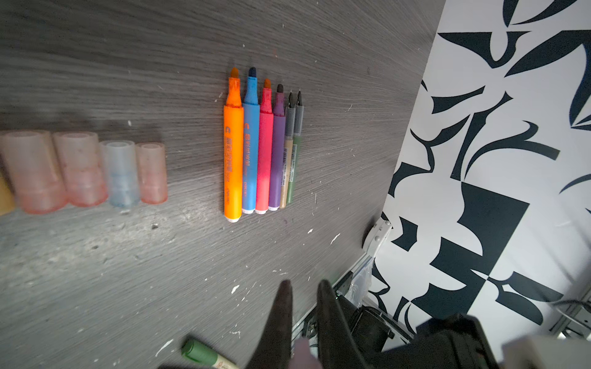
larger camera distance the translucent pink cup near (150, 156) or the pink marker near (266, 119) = the pink marker
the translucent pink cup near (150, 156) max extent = 4 centimetres
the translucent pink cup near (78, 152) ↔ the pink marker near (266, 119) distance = 12 centimetres
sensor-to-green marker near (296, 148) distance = 23 centimetres
